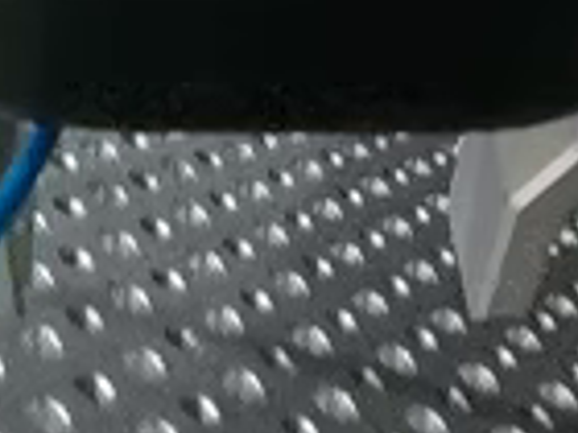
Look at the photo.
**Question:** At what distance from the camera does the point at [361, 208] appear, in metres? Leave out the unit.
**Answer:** 0.324

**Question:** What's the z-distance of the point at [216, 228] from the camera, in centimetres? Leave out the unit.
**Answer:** 28.4

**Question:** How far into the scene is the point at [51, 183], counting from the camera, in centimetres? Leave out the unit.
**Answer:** 27.1

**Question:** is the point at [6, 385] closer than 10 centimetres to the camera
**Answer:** no

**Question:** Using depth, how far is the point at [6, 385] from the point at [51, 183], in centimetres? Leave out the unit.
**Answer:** 7.4

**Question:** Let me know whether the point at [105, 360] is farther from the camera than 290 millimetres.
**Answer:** no

